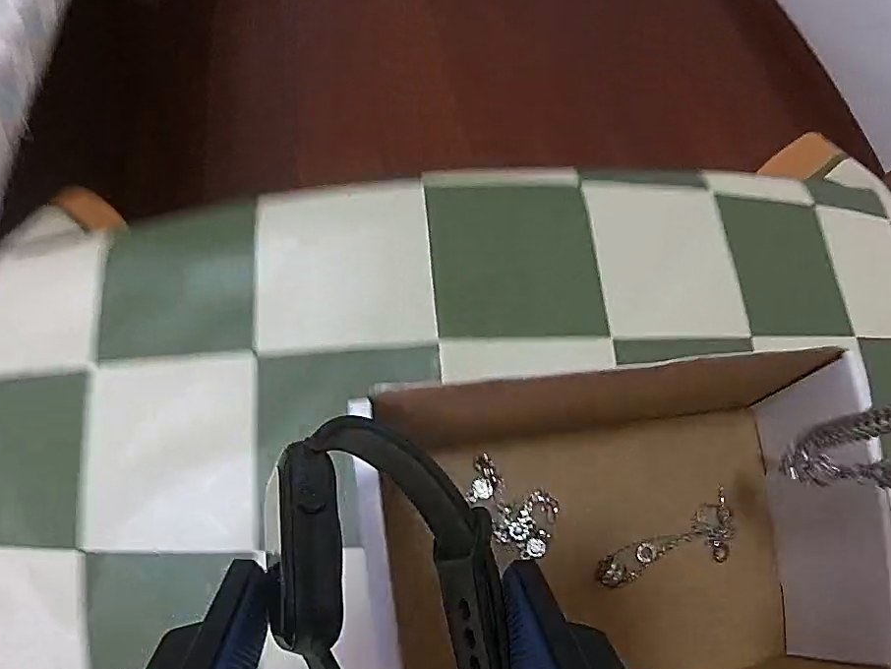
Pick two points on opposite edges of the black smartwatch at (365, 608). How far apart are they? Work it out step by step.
Real size ≈ 4.5 cm
Opposite edges: (270, 622), (501, 588)
Apparent size = √((501 - 270)² + (622 - 588)²) = 233 px
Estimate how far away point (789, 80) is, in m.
0.860
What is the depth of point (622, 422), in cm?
23.2
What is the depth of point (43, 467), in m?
0.231
